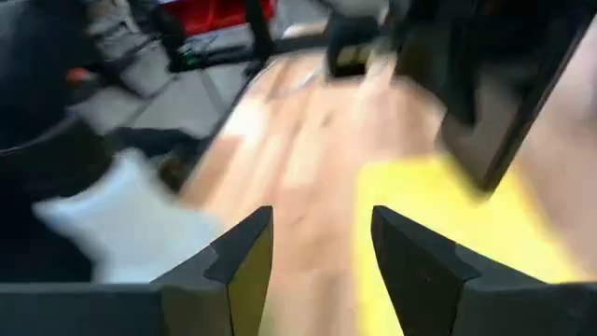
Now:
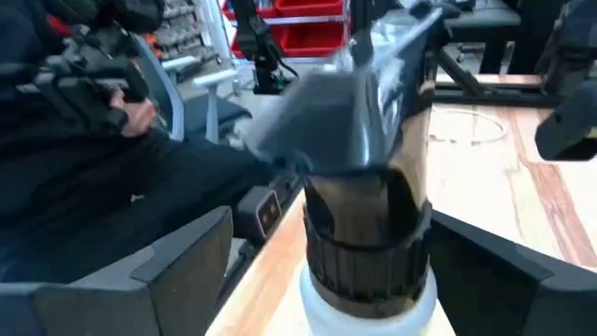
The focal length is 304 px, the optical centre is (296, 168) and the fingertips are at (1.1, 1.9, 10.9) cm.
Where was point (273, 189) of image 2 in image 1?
[171, 156]
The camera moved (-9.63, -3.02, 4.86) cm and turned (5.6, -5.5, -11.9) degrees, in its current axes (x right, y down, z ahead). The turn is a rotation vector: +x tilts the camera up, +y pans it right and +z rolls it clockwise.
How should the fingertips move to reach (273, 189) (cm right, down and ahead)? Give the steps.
Match in image 1: (171, 156)
Lens distortion: small
Corrected for the turn = (171, 156) rotated by (-5.6, 5.5, 11.9) degrees = (206, 164)
Parallax in x = 206 - 273 = -67 px
Pixels from centre = 206 - 296 = -90 px
Depth = (focal length * move right - pixels from centre * move ahead) / parallax = (304 * (-9.63) - (-90) * 4.86) / (-67) = (-2927.52 - (-437.4)) / (-67) = -2490.12 / (-67) = 37.2 cm
Right of the camera = (x - centre x) * depth / focal length = (273 - 296) * 37.2 / 304 = -2.8 cm
Down from the camera = (y - centre y) * depth / focal length = (189 - 168) * 37.2 / 304 = 2.6 cm
From the fingertips = (right, down, depth) - fingertips = (-2.8, 2.6, 37.2) - (1.1, 1.9, 10.9) = (-3.9, 0.7, 26.3) cm
Would closing now pinch that exact spot? no
